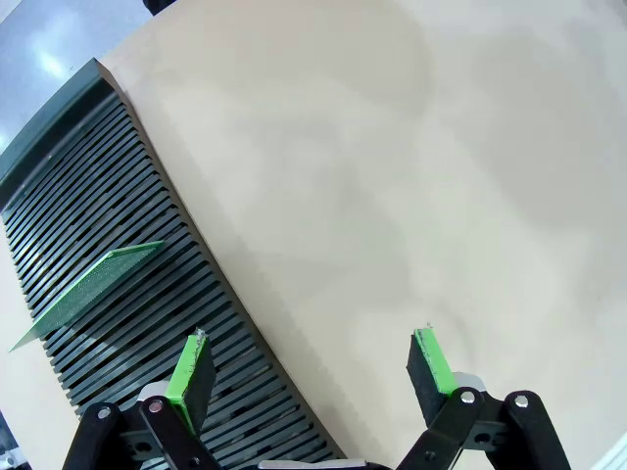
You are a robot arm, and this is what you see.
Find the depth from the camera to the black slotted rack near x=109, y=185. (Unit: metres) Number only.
0.240
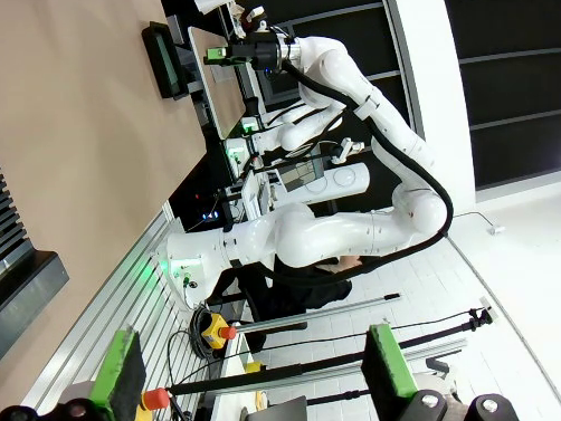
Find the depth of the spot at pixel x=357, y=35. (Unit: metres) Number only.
4.613
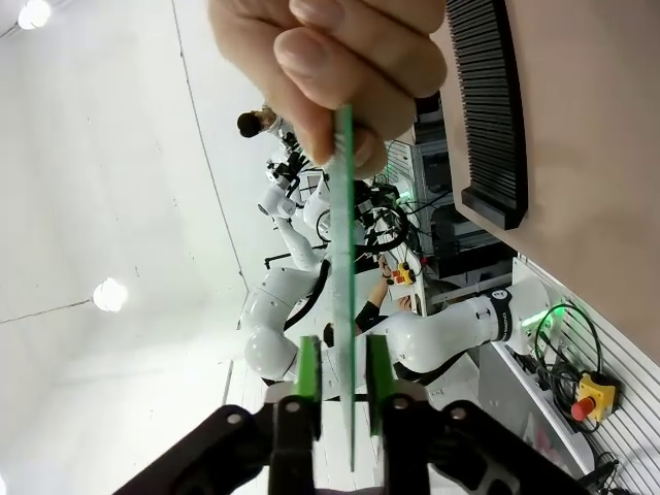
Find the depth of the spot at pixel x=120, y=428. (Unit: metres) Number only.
3.222
